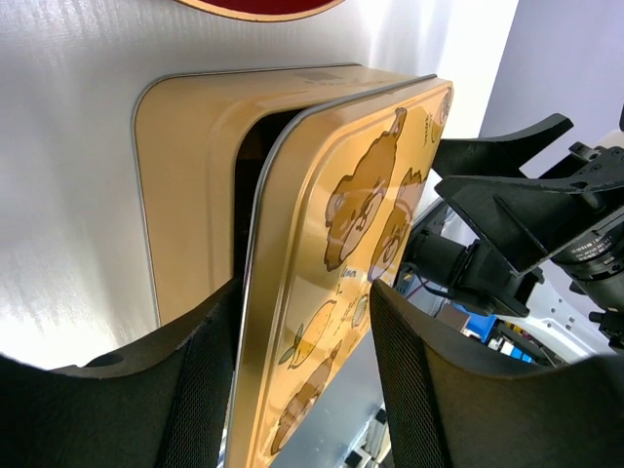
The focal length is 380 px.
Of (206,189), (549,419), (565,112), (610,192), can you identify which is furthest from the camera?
(565,112)

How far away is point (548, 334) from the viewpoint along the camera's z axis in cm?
44.3

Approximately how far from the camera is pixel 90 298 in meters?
0.163

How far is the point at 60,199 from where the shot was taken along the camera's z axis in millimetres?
138

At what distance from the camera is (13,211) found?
4.98 inches

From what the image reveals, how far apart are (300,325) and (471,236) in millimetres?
748

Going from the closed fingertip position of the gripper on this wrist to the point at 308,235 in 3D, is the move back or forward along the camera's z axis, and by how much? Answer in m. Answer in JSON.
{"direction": "back", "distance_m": 0.032}

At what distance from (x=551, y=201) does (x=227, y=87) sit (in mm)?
204

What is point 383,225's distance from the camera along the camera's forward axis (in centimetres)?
19.9

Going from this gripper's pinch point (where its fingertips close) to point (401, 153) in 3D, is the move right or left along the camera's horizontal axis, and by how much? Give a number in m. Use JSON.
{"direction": "right", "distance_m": 0.044}

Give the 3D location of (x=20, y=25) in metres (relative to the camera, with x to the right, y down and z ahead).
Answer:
(-0.086, -0.062, 0.111)

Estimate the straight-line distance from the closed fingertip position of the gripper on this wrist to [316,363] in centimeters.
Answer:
5.7

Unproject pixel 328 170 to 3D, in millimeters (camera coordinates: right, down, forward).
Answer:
(4, -19, 111)

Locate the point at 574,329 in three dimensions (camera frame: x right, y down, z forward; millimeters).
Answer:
(304, 108, 440)

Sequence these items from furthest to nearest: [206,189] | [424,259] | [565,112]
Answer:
[565,112] → [424,259] → [206,189]

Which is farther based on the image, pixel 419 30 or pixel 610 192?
pixel 419 30

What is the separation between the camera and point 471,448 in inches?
2.37

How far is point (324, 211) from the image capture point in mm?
120

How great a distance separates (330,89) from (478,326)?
1.026 m

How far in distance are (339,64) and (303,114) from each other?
0.469 ft

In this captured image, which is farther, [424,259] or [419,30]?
[424,259]

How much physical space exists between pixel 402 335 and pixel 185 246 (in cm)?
9.5

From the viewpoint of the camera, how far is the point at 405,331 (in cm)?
9.3

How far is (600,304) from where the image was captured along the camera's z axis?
0.316 meters

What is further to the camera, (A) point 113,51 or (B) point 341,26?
(B) point 341,26

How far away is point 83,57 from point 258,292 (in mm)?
98

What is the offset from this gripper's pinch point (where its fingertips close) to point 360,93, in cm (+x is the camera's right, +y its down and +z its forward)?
(2.2, -7.5, 0.2)
